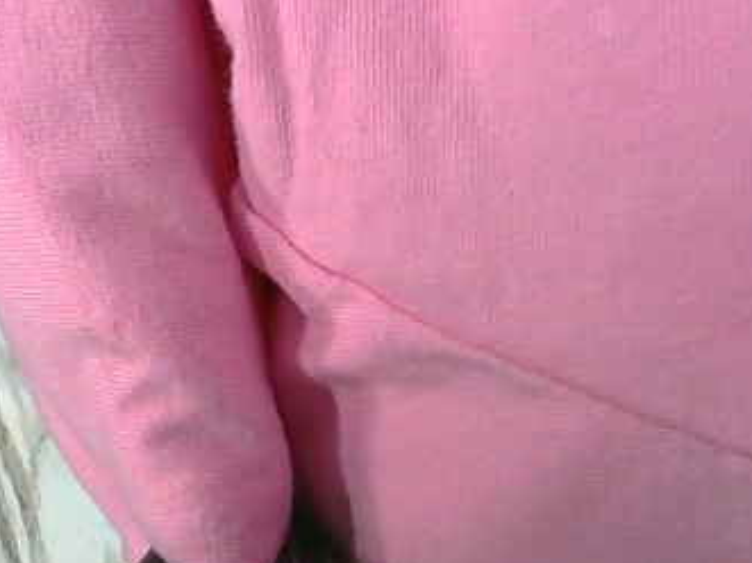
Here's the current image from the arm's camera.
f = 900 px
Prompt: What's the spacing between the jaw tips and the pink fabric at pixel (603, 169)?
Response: around 8.4cm

